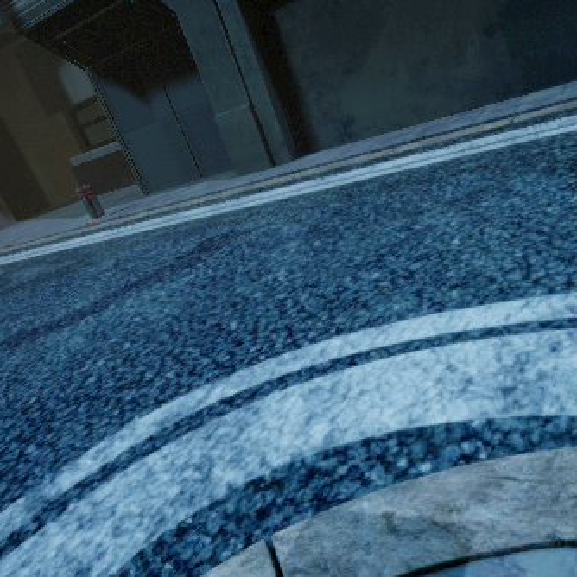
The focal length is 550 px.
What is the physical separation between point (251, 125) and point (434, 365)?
20.7 ft

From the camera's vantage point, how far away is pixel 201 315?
3.35 m

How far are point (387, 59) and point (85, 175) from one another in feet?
31.1

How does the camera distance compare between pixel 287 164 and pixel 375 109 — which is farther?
pixel 287 164

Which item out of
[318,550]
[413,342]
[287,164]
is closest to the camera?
[318,550]

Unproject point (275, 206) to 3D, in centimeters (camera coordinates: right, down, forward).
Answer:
(-10, -79, 558)

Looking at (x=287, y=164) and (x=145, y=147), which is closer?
(x=287, y=164)

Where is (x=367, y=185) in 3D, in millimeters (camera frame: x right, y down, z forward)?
(724, -897, 4995)

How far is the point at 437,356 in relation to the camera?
198 cm

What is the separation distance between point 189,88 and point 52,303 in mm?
5032

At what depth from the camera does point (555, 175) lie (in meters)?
3.40

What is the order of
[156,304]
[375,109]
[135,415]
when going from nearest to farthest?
[135,415] < [156,304] < [375,109]

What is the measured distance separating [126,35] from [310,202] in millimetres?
5357

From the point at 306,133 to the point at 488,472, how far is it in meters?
6.82

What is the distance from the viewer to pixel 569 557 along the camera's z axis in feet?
3.54

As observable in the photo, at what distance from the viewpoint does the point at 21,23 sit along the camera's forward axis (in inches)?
348

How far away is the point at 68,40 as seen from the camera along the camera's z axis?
9.04m

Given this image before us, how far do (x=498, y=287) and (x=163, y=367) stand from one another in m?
1.66

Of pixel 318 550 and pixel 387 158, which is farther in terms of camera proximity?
pixel 387 158

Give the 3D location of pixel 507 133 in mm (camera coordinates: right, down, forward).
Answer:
(1974, -1363, 4939)

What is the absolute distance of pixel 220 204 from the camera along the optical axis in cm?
685

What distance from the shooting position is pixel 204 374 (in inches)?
101

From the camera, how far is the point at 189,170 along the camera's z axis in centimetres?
968
